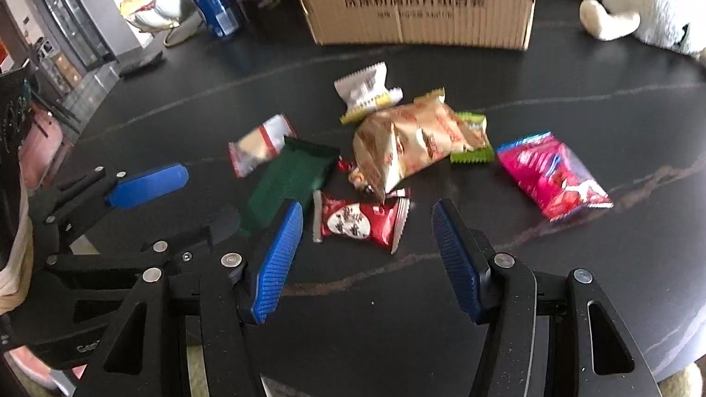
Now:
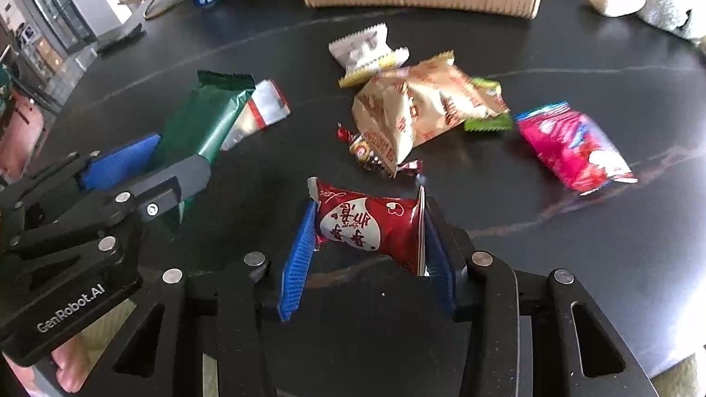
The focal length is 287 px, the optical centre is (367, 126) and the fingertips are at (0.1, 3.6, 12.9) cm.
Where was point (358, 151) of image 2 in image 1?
[355, 181]
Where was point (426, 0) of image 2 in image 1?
[424, 38]
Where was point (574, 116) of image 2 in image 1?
[552, 147]
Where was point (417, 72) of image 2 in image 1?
[405, 112]
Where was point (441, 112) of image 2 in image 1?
[424, 148]
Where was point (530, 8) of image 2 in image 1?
[521, 41]
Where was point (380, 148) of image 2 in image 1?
[372, 179]
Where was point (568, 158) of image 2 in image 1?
[543, 186]
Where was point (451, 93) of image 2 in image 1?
[432, 131]
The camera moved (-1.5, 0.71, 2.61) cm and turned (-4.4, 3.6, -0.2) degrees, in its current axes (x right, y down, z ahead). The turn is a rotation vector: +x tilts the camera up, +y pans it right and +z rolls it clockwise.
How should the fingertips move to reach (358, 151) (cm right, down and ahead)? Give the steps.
Match in image 1: (355, 181)
Lens distortion: small
Corrected for the turn = (355, 181) rotated by (4.4, -3.6, 0.2) degrees = (337, 159)
Shift in x = 337 - 358 = -21 px
Pixels from centre = 337 - 367 = -30 px
Depth = (focal length × move right - pixels from centre × move ahead) / shift = (287 × (-1.5) - (-30) × 2.61) / (-21) = (-430.5 - (-78.3)) / (-21) = -352.2 / (-21) = 16.8 cm
Right of the camera = (x - centre x) × depth / focal length = (358 - 367) × 16.8 / 287 = -0.5 cm
Down from the camera = (y - centre y) × depth / focal length = (151 - 126) × 16.8 / 287 = 1.5 cm
Offset = (right, down, depth) - fingertips = (-0.5, 1.5, 16.8) - (0.1, 3.6, 12.9) = (-0.6, -2.1, 3.9) cm
Between the fingers? no
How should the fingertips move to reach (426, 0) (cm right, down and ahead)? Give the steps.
Match in image 1: (424, 38)
Lens distortion: too large to triangulate
Depth ≈ 24.4 cm
Right of the camera ≈ 5.5 cm
Down from the camera ≈ -11.7 cm
Offset = (right, down, depth) - fingertips = (5.5, -11.7, 24.4) - (0.1, 3.6, 12.9) = (5.4, -15.3, 11.5) cm
Between the fingers? no
